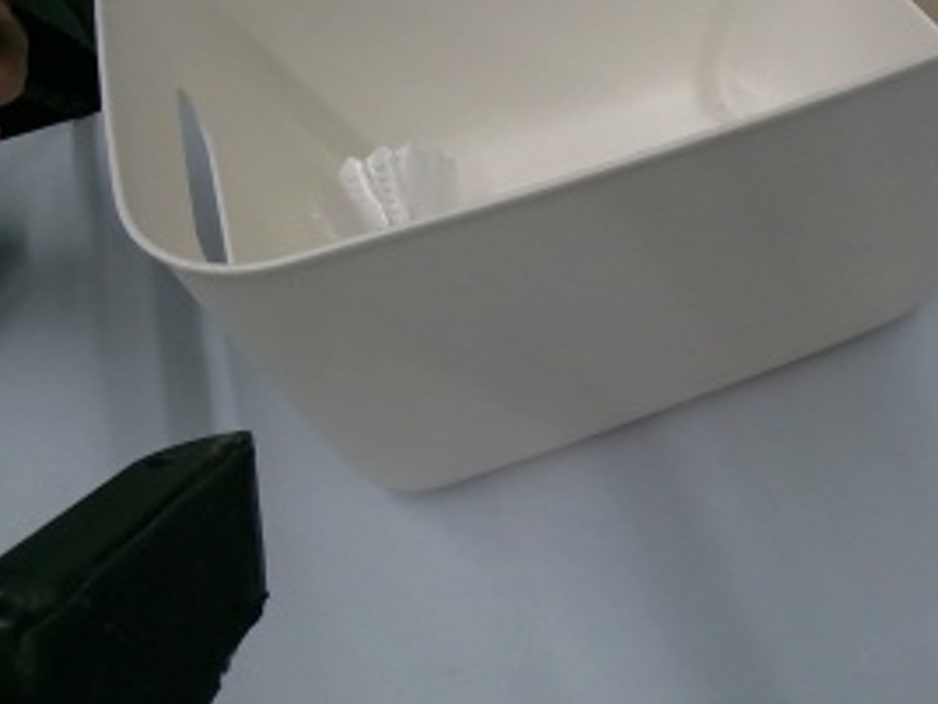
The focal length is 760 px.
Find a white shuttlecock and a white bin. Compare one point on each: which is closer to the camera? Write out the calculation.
White shuttlecock: at (400, 183), depth ≈ 34.5 cm
White bin: at (729, 145), depth ≈ 16.9 cm
Comparison: 16.9 < 34.5
Answer: white bin
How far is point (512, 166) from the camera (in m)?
0.361
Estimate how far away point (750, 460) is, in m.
0.286
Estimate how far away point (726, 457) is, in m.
0.288
